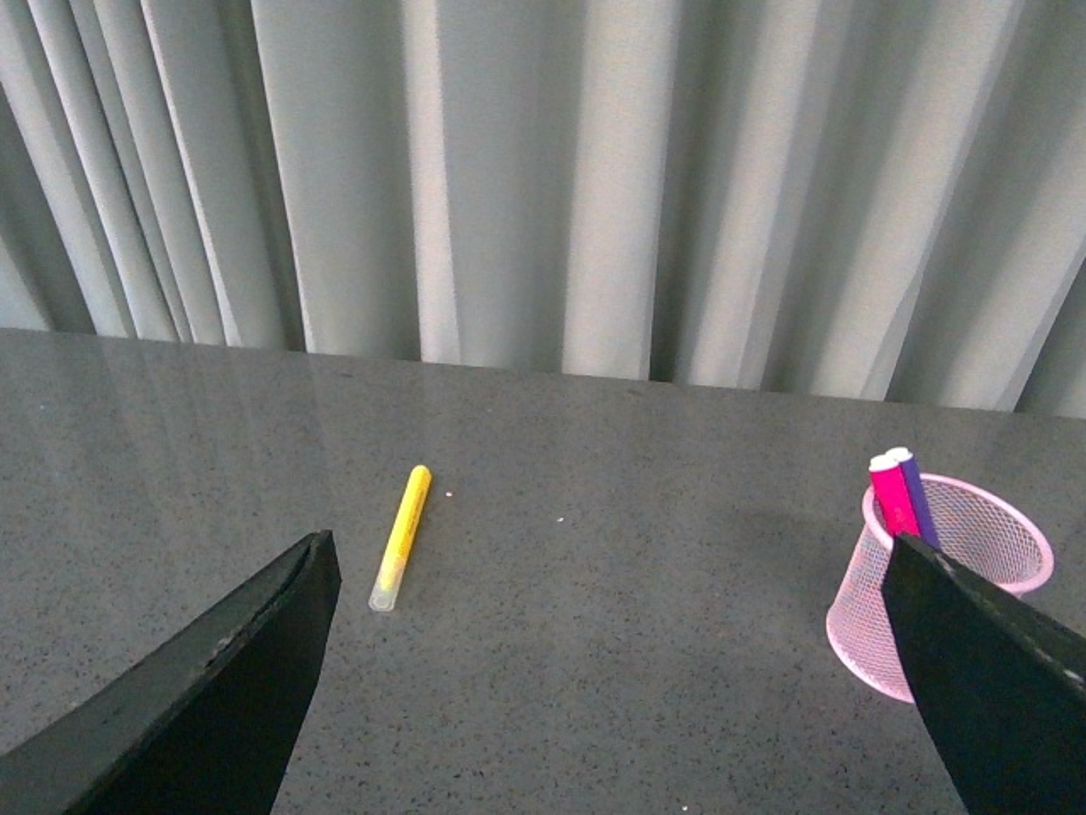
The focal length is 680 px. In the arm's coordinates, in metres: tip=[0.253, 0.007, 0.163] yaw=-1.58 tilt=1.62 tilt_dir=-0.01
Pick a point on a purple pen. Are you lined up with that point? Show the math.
Purple pen: at (900, 454)
Spot straight below the gripper: below the picture
Gap right in the picture: about 0.169 m
Gap up in the picture: about 0.206 m
Picture right, in the arm's axes = (cos(yaw), sin(yaw)) = (cos(-1.58), sin(-1.58)) = (-0.009, -1.000)
Picture up, in the arm's axes = (-sin(yaw), cos(yaw)) = (1.000, -0.009)
Move = gap right * picture right + gap up * picture up = 0.169 * (-0.009, -1.000) + 0.206 * (1.000, -0.009) = (0.204, -0.171) m
New position = tip + move = (0.253, 0.007) + (0.204, -0.171) = (0.457, -0.164) m
Length of the move = sqrt(0.204^2 + (-0.171)^2) = 0.266 m
Lined up (within 0.02 m)? 0.266 >= 0.02, so no
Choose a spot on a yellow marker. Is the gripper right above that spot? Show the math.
Yellow marker: at (397, 550)
Spot straight below the gripper: below the picture
Gap right in the picture: about -0.098 m
Gap up in the picture: about 0.273 m
Picture right, in the arm's axes = (cos(yaw), sin(yaw)) = (cos(-1.58), sin(-1.58)) = (-0.009, -1.000)
Picture up, in the arm's axes = (-sin(yaw), cos(yaw)) = (1.000, -0.009)
Move = gap right * picture right + gap up * picture up = -0.098 * (-0.009, -1.000) + 0.273 * (1.000, -0.009) = (0.274, 0.096) m
New position = tip + move = (0.253, 0.007) + (0.274, 0.096) = (0.527, 0.103) m
Length of the move = sqrt(0.274^2 + 0.096^2) = 0.290 m
Lined up (within 0.02 m)? 0.290 >= 0.02, so no
